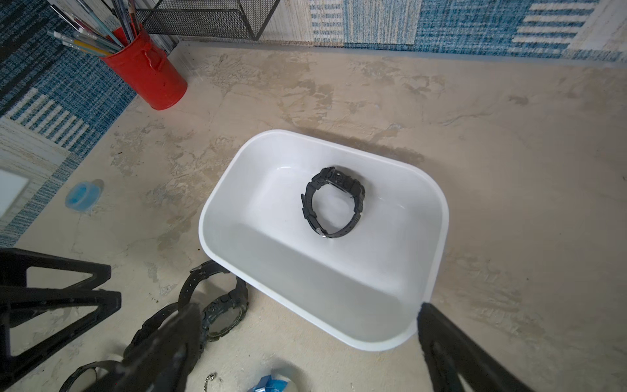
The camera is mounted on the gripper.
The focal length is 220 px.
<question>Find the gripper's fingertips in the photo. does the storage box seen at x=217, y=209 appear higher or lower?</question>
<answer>higher</answer>
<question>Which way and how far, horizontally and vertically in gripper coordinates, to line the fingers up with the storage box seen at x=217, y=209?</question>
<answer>11.8cm left and 5.2cm down</answer>
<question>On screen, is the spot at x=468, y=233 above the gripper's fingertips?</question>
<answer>yes</answer>
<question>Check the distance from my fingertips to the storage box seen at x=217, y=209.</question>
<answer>21.9cm</answer>
